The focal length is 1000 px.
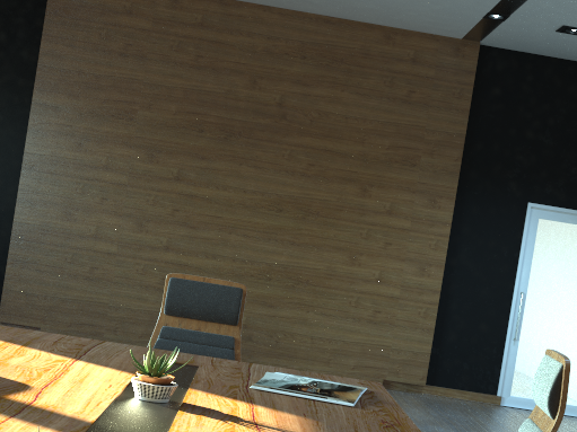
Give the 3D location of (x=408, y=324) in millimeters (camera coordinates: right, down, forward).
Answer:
(1243, 1125, 10310)

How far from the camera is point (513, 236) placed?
10.5 meters

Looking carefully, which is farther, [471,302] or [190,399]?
[471,302]

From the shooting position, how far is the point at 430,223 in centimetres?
1034

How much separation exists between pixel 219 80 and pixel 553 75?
3.50 meters

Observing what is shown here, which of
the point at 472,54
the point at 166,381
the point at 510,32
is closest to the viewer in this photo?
the point at 166,381

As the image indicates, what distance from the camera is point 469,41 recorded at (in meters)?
10.4

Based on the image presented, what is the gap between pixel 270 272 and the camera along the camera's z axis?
10.3m

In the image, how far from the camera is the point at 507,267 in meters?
10.5

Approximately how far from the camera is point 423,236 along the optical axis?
10.3m

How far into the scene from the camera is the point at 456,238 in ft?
34.3

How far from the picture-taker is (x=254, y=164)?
33.8ft

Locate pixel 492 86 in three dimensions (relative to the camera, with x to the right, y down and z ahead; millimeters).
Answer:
(2141, -1357, 10487)

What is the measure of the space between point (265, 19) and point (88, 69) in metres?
1.87

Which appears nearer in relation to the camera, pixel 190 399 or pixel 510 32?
pixel 190 399

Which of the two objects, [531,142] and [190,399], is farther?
[531,142]

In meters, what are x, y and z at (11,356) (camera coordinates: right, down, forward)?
(-0.98, 0.50, 3.55)

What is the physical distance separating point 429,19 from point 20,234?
461cm

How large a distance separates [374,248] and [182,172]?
2.12m

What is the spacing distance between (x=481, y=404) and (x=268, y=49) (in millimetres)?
4287

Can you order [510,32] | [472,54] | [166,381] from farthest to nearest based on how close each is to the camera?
[472,54] > [510,32] > [166,381]

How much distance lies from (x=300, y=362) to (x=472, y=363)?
181 centimetres

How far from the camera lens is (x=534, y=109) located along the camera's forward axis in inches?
413
